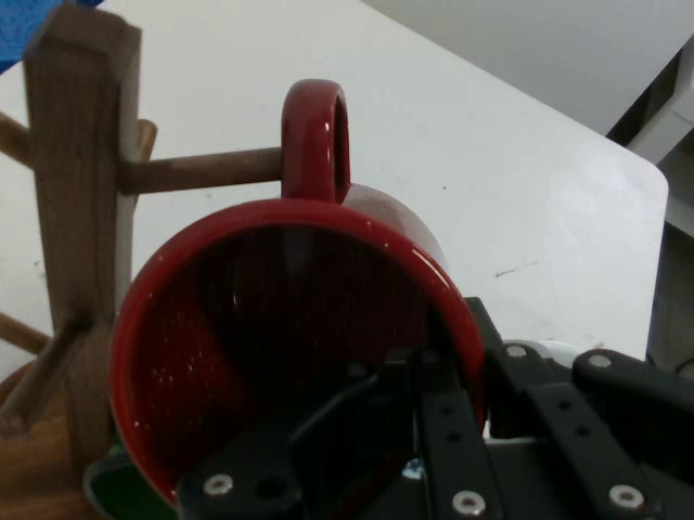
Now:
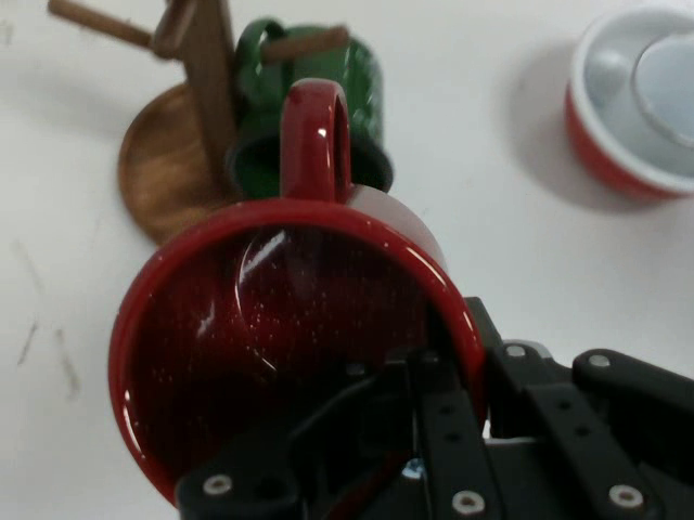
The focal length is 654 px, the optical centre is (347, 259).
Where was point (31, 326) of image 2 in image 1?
out of view
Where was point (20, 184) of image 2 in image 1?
out of view
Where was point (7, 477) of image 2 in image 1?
out of view
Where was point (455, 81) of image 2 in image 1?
hidden
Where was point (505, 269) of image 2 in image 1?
out of view
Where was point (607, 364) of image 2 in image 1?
on the gripper
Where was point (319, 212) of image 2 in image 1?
moved
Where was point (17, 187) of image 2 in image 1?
out of view
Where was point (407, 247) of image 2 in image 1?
moved
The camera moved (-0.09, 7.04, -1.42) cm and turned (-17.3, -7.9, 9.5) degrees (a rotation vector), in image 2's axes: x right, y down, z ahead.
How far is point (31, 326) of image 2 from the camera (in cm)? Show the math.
Same point in image 1: out of view, so can't triangulate
Depth by eye: about 40.0 cm
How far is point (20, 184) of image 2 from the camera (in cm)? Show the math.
Same point in image 1: out of view, so can't triangulate
Depth by eye: about 42.9 cm
